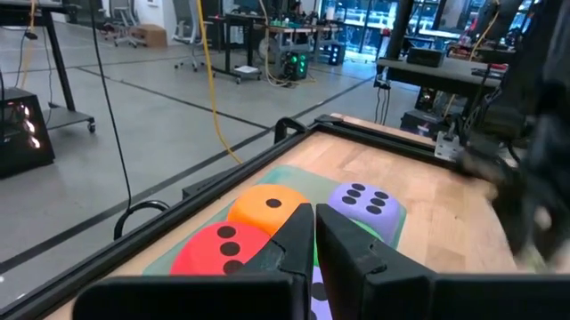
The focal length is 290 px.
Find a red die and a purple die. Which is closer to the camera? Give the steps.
Red die: pixel (226, 244), depth ≈ 25.7 cm
Purple die: pixel (359, 200), depth ≈ 33.6 cm
Depths: 25.7 < 33.6
Answer: red die
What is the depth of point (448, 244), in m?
0.41
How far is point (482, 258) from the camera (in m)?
0.40
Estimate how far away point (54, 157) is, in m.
2.09
